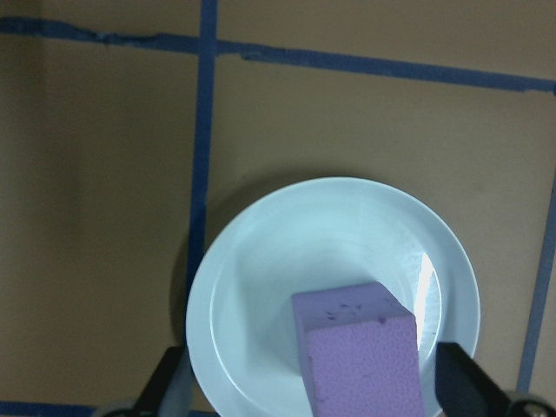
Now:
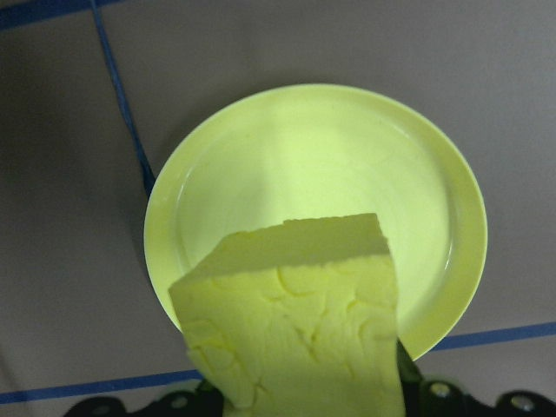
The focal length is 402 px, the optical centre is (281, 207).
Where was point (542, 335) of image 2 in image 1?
out of view
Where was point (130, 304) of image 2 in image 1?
out of view
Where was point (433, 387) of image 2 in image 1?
on the gripper
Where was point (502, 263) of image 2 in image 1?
out of view
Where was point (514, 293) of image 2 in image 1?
out of view
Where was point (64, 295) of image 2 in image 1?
out of view
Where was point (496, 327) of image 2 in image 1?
out of view
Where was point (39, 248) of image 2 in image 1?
out of view
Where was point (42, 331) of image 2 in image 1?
out of view
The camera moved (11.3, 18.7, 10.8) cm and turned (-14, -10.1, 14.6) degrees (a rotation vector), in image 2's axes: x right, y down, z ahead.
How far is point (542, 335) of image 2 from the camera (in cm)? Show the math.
Match in image 1: out of view, so can't triangulate
Estimated depth ≈ 28.0 cm
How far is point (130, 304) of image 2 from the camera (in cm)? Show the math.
Match in image 1: out of view, so can't triangulate
Estimated depth ≈ 27.2 cm
